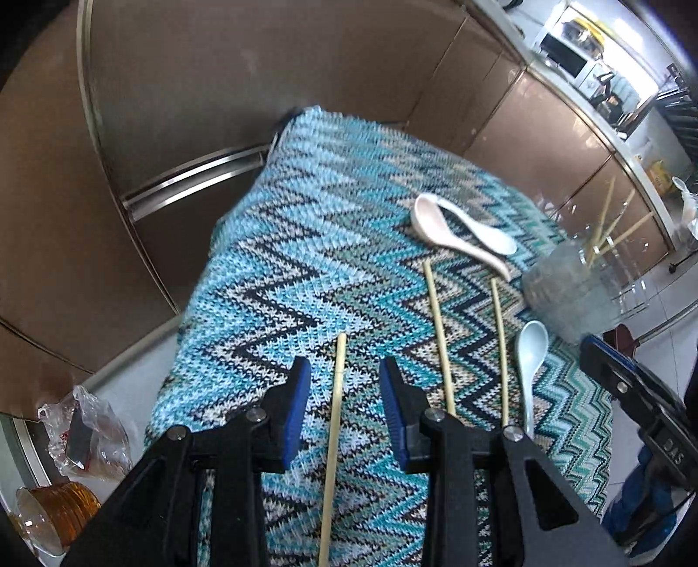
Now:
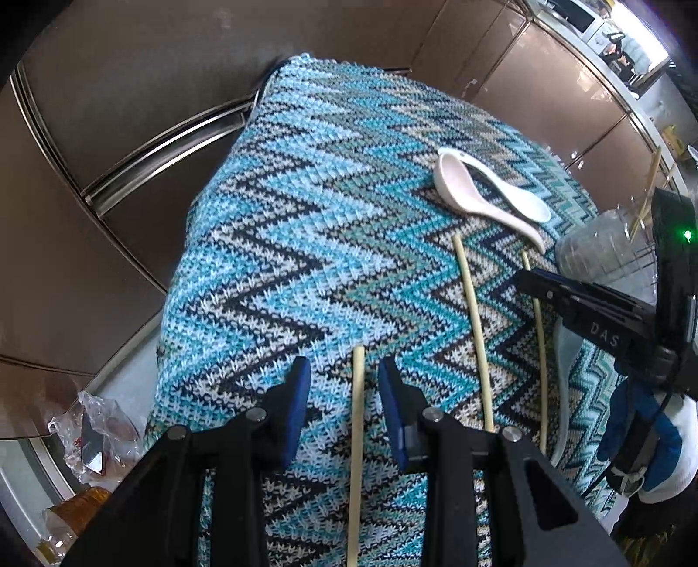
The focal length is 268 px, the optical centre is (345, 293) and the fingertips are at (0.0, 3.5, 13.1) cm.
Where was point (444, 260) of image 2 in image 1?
[414, 279]
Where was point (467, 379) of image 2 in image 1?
[431, 372]
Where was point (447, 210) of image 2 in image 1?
[420, 242]
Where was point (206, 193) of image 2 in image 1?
[233, 214]
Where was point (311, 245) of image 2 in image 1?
[312, 259]
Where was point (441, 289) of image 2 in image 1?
[410, 301]
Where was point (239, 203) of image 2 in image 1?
[261, 224]
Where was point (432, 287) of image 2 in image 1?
[403, 298]
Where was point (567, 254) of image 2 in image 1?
[532, 281]
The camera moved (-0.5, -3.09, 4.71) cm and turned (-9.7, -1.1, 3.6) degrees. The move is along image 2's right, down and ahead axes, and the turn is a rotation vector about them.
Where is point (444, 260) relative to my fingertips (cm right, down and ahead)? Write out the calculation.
Match in image 1: (414, 279)
Lens distortion: small
With the camera's turn undone = (414, 279) rotated by (9.7, 1.1, -3.6) degrees = (419, 228)
Disparity in y = 228 - 260 = -32 px
Pixels from centre = 228 - 293 = -65 px
Depth = (focal length · move down - pixels from centre · move ahead) / disparity = (268 · (-3.09) - (-65) · 4.71) / (-32) = (-828.12 - (-306.15)) / (-32) = -521.97 / (-32) = 16.3 cm
Right of the camera ≈ 6.3 cm
Down from the camera ≈ -2.2 cm
Offset = (right, down, depth) - fingertips = (6.3, -2.2, 16.3) - (0.0, 3.5, 13.1) = (6.3, -5.7, 3.2) cm
Is that point where the fingertips would close? no
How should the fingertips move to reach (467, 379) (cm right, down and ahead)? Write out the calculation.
Match in image 1: (431, 372)
Lens distortion: too large to triangulate
Depth ≈ 14.9 cm
Right of the camera ≈ 7.6 cm
Down from the camera ≈ 5.4 cm
Offset = (right, down, depth) - fingertips = (7.6, 5.4, 14.9) - (0.0, 3.5, 13.1) = (7.6, 1.9, 1.8) cm
Is that point where the fingertips would close? no
